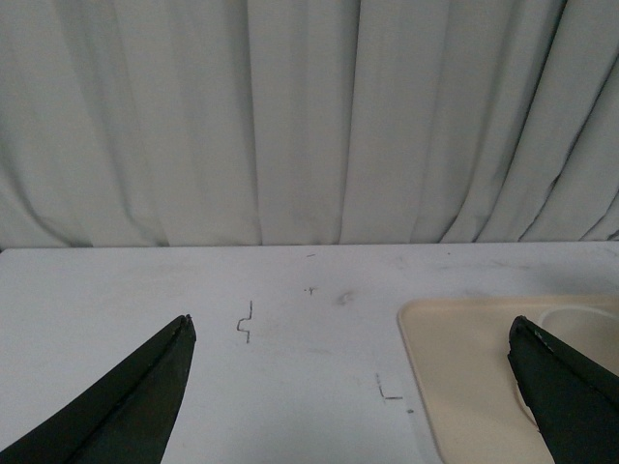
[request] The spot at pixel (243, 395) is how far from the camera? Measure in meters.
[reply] 0.374 m
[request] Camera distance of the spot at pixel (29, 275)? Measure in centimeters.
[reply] 53.6 cm
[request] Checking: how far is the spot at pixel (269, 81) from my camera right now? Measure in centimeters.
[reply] 44.6 cm
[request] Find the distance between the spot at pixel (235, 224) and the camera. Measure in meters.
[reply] 0.576 m
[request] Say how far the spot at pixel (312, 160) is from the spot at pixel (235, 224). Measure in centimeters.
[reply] 15.5 cm
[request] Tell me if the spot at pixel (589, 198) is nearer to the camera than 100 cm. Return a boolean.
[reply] true
